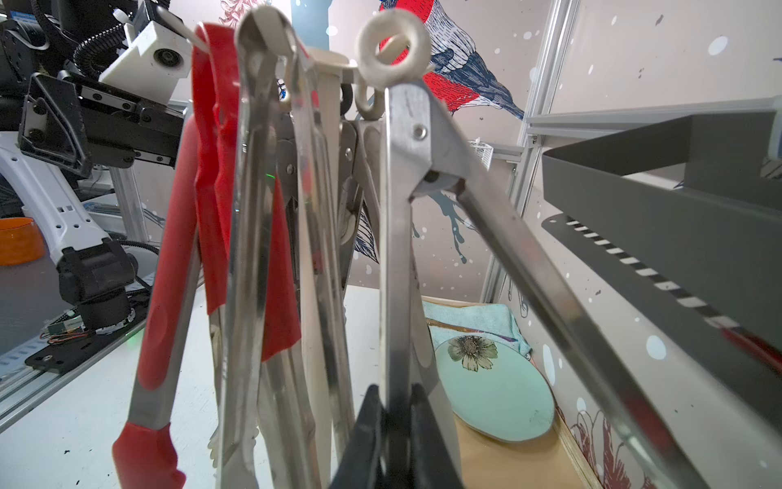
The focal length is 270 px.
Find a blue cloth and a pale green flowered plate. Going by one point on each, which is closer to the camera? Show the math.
Blue cloth: at (487, 318), depth ≈ 61.9 cm
Pale green flowered plate: at (498, 391), depth ≈ 45.7 cm
Depths: 45.7 < 61.9
Answer: pale green flowered plate
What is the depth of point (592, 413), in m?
0.373
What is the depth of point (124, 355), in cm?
46.1
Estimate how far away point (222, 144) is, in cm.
9.1
